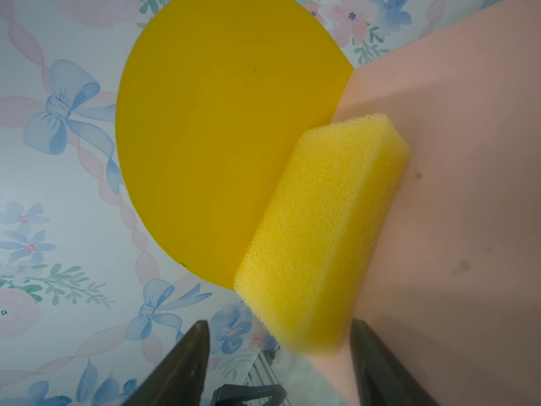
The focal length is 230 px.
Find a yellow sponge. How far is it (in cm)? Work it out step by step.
Pixel: (323, 228)
Edges: (278, 341), (357, 118)
Size in the image = sqrt((357 - 278)^2 + (341 - 118)^2) = 237 px
True size ≈ 11.6 cm
Distance = focal length * true size / size in the image = 230 * 11.6 / 237 = 11.3 cm
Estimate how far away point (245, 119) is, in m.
0.15
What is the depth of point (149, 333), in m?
0.52
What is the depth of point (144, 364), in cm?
53.4
